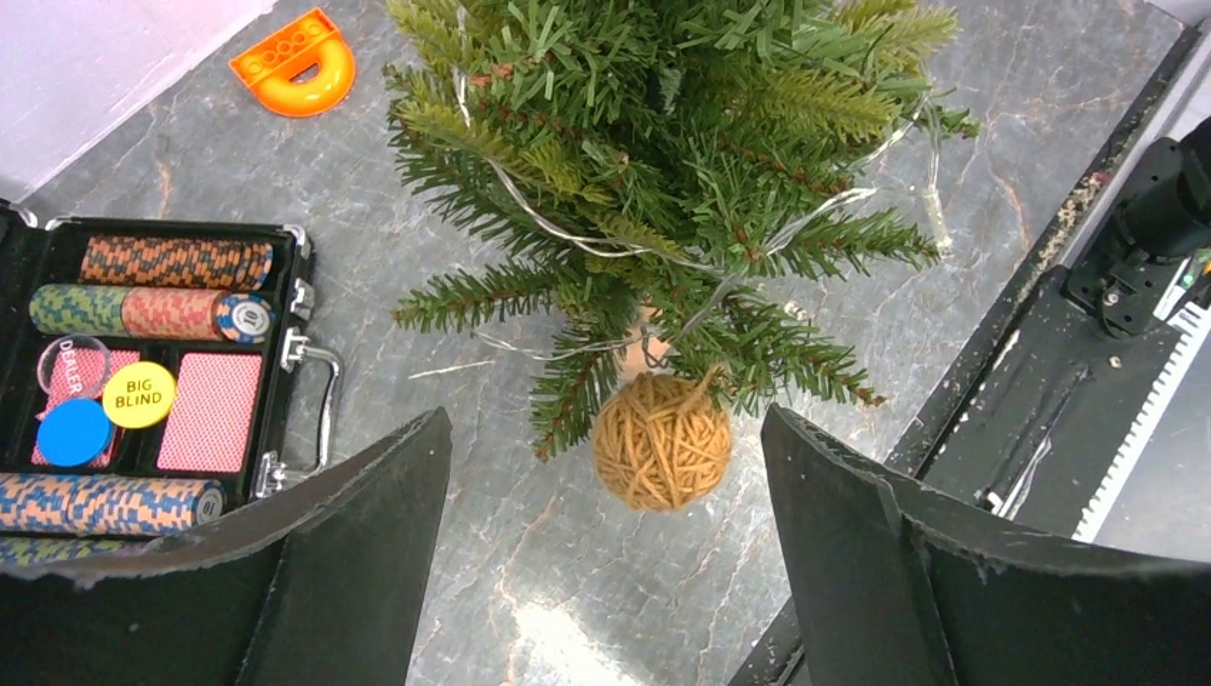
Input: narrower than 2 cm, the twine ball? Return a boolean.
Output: False
